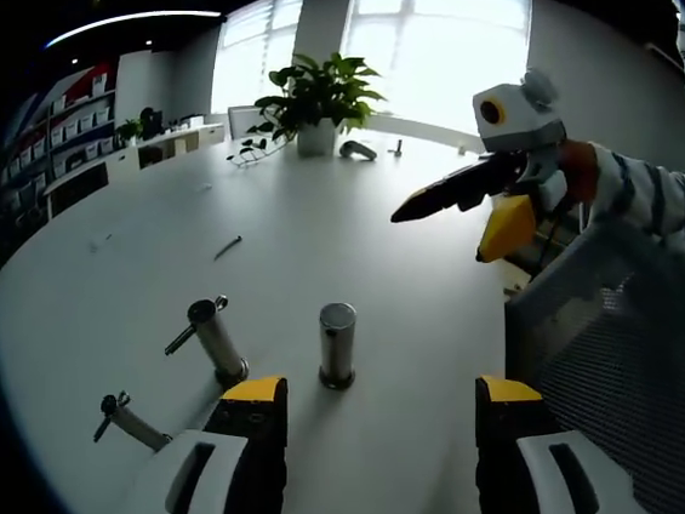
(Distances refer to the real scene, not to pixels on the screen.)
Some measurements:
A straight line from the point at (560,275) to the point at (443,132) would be 2299mm long.
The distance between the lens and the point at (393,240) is 342mm.
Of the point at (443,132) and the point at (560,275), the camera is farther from the point at (443,132).
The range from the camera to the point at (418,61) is 1814mm.
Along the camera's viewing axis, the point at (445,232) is 380mm out.
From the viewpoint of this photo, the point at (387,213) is 417mm away.
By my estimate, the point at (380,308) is 232mm from the camera.
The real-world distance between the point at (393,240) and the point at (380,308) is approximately 134mm.
